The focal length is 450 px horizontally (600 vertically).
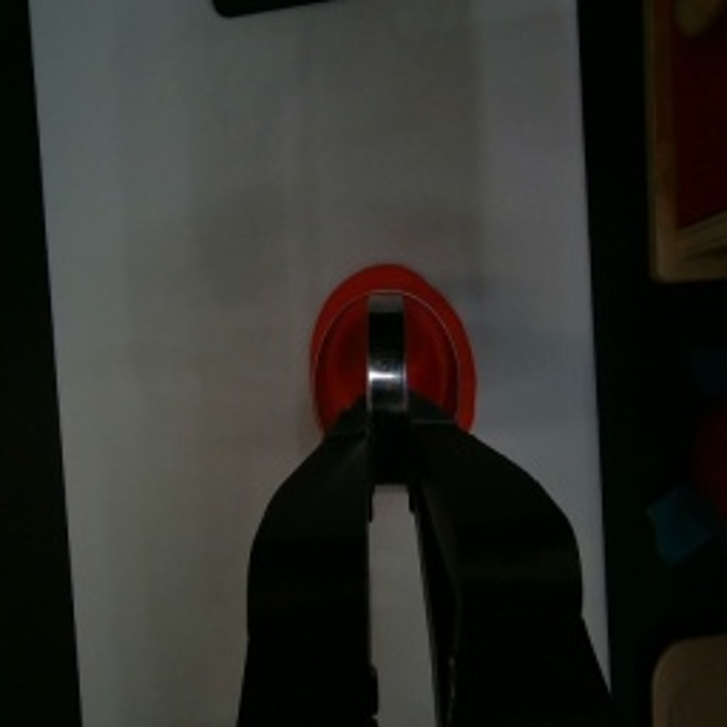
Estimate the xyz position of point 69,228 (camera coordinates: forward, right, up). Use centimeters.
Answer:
(23.9, -15.8, 5.6)

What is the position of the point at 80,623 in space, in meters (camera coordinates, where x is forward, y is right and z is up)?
(0.240, -0.153, -0.106)

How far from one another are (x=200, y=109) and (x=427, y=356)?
0.504 feet

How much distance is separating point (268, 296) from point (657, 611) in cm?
22.4

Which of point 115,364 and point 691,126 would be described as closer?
point 691,126

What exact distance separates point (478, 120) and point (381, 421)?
0.508ft

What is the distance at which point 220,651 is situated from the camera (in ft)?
0.77

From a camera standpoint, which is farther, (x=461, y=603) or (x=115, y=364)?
(x=115, y=364)

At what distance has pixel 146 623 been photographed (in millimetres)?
237

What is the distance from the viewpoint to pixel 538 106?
0.22 meters

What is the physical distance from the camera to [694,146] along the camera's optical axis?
19.0 cm

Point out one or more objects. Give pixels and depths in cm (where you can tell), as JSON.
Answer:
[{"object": "dough", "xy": [342, 339], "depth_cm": 20.8}, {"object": "cutter", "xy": [384, 356]}]

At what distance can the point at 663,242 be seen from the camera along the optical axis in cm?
20.6

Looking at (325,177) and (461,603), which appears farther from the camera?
(325,177)

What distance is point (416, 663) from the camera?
0.733ft

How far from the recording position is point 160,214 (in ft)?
0.77

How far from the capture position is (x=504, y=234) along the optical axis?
0.717 feet

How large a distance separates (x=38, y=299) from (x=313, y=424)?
0.16 metres
